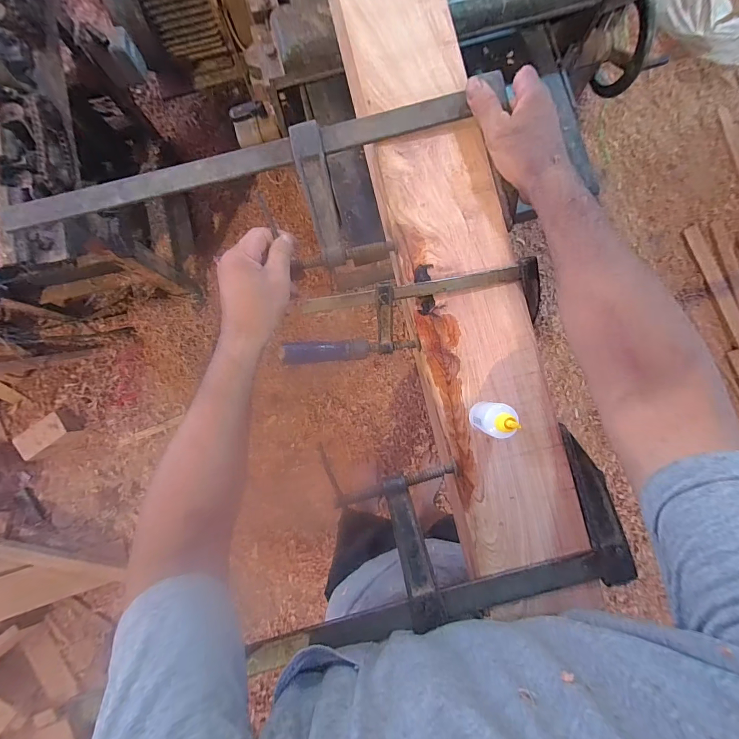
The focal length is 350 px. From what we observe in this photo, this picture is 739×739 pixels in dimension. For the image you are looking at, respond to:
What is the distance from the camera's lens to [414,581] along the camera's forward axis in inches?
14.35

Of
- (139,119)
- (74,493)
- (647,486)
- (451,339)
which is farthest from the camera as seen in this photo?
(74,493)

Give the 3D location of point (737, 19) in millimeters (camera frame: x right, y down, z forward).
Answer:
(1314, -1247, 1262)

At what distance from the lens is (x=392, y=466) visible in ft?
4.522

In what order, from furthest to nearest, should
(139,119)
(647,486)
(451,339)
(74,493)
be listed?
(74,493) > (139,119) > (451,339) > (647,486)

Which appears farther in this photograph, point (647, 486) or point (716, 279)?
point (716, 279)

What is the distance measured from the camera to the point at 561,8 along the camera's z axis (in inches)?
24.14

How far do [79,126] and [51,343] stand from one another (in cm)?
76.3

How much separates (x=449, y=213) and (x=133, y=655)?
474 millimetres

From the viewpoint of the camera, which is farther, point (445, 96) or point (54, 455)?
point (54, 455)

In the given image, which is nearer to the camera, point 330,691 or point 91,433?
point 330,691

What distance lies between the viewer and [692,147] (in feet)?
4.859

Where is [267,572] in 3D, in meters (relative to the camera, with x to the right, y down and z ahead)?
(-0.391, 0.774, 1.352)

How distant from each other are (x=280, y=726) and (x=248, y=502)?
1217mm

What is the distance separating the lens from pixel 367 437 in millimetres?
1383

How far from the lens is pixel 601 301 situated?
31.3cm

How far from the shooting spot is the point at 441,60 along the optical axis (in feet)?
1.317

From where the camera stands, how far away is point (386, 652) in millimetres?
300

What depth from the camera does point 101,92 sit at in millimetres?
1103

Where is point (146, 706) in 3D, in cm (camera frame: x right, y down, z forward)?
(-13.8, 20.9, 21.9)

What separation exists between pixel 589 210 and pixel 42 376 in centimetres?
179.1

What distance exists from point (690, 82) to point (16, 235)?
2.316 meters

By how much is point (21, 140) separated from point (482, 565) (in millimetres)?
1083
